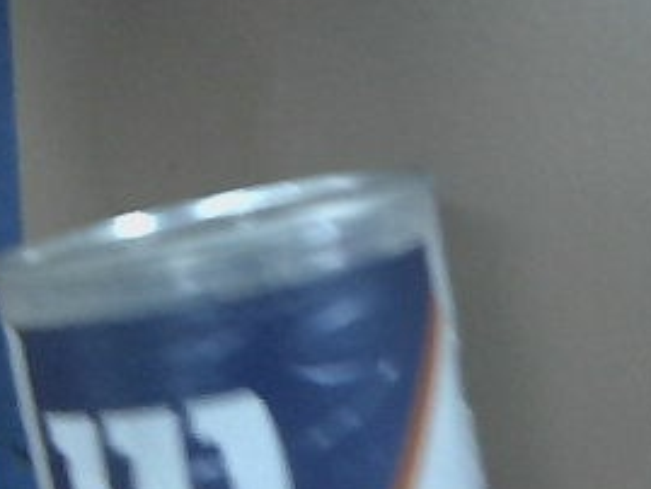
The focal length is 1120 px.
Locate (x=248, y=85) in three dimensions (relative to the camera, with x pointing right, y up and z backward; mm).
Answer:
(-15, 31, -222)

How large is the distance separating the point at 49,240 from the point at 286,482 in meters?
0.07

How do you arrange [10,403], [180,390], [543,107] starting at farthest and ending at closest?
[543,107] → [10,403] → [180,390]

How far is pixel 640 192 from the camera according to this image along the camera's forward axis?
9.55 inches

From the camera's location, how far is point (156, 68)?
21.7 centimetres

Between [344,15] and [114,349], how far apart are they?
9.2 centimetres

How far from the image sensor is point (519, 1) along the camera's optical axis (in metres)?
0.23

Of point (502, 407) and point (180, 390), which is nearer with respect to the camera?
point (180, 390)

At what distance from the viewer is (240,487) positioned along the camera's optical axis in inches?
6.46

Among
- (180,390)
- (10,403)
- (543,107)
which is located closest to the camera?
(180,390)

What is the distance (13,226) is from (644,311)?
134 millimetres

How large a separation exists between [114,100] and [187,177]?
2.0 cm

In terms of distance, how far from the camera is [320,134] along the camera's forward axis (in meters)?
0.23

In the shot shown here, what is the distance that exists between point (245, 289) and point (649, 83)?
120 millimetres

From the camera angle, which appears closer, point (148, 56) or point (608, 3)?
point (148, 56)

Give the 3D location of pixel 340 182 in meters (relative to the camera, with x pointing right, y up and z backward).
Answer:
(0.003, 0.012, -0.219)

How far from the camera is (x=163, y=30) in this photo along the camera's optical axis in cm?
21.7

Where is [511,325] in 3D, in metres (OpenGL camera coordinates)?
(0.040, -0.017, -0.239)

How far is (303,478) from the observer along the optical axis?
0.544ft

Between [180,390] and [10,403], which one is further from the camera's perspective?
[10,403]

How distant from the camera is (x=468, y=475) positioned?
0.614 feet

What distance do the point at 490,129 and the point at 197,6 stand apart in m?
0.07

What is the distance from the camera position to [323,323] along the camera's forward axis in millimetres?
168
